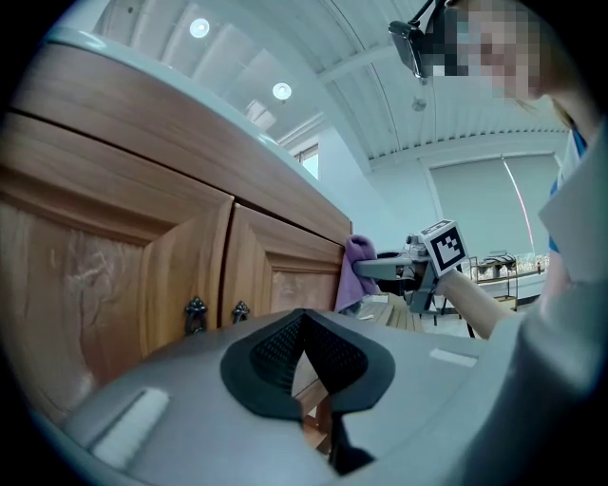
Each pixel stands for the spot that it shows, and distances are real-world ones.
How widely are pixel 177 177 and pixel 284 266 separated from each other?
0.418 feet

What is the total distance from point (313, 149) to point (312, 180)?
5.343m

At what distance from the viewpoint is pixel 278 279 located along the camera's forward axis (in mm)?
150

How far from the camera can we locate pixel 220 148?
0.336ft

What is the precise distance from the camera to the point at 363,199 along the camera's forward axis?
2.815 m

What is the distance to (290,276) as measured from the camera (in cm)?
16.5

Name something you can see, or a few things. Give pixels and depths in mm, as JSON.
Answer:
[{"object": "cloth", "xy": [348, 288], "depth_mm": 244}, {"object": "handles", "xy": [196, 308], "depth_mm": 76}]

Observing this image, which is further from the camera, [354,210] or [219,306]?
[354,210]

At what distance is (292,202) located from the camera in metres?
0.174

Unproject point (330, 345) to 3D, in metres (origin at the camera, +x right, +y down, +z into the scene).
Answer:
(0.015, 0.062, 0.070)

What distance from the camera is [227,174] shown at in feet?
0.354

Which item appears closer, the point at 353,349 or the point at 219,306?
the point at 353,349

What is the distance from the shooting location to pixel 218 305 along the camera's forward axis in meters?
0.091

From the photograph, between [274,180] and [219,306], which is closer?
[219,306]

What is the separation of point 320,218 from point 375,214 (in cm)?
278.1

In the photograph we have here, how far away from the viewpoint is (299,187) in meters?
0.191

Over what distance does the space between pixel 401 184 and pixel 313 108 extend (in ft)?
11.335

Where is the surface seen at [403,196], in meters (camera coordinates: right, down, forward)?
(1.887, -0.805, 2.346)
